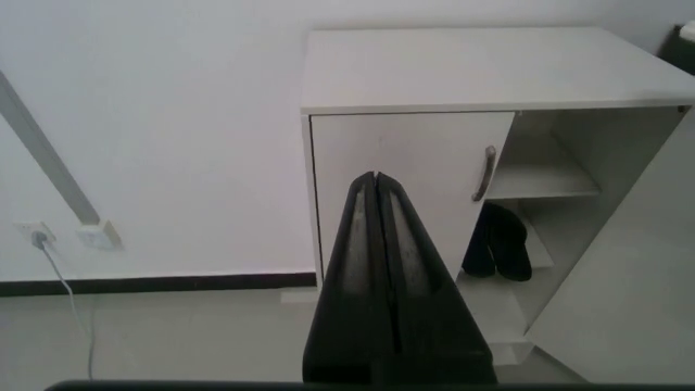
What's the camera's distance to pixel (135, 49)?
A: 67.2 centimetres
B: 131.2 centimetres
Answer:
A
Estimate depth: pixel (61, 123).
A: 76.9 centimetres
B: 148.6 centimetres
C: 20.6 centimetres
D: 39.8 centimetres
Answer:
A
Estimate the camera's range to pixel (622, 223).
A: 63.3 centimetres
B: 129.4 centimetres
C: 264.3 centimetres
D: 31.0 centimetres
Answer:
A
If I'm looking through this camera, how far away is pixel (207, 67)?
A: 30.6 centimetres
B: 70.1 centimetres
C: 20.2 centimetres
D: 46.3 centimetres
Answer:
B
Give me the depth of pixel (553, 166).
A: 140.0 centimetres
B: 72.4 centimetres
Answer:
B
dist pixel (553, 166) to pixel (373, 150)?
A: 99.4 centimetres
B: 456.3 centimetres
C: 46.4 centimetres
D: 213.0 centimetres
Answer:
C
Pixel (248, 360) and pixel (622, 223): distance?
A: 67.1 centimetres
B: 99.2 centimetres
Answer:
B
depth from camera for pixel (248, 360)
A: 105.4 centimetres
B: 177.1 centimetres
Answer:
A
